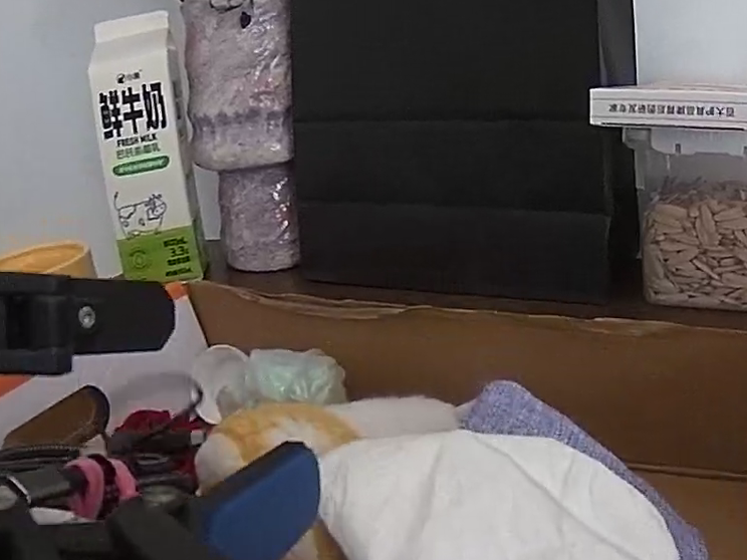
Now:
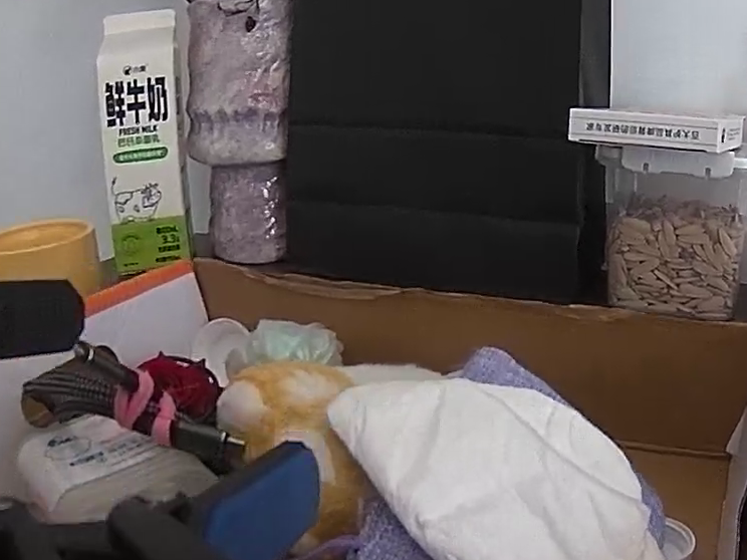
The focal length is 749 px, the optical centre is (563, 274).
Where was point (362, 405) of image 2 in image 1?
[344, 473]
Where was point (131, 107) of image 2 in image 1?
[127, 117]
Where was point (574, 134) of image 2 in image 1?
[596, 118]
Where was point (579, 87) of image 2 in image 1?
[600, 64]
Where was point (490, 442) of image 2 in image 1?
[495, 511]
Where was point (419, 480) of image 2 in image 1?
out of view
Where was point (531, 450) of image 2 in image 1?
[545, 518]
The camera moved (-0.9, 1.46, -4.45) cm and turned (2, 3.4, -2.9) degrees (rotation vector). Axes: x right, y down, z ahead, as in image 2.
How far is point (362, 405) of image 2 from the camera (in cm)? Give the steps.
Same point in image 1: (344, 473)
Lens distortion: too large to triangulate
Depth by eye ~ 22.6 cm
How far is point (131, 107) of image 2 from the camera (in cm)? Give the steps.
Same point in image 1: (127, 117)
Lens distortion: too large to triangulate
Depth by eye ~ 55.7 cm
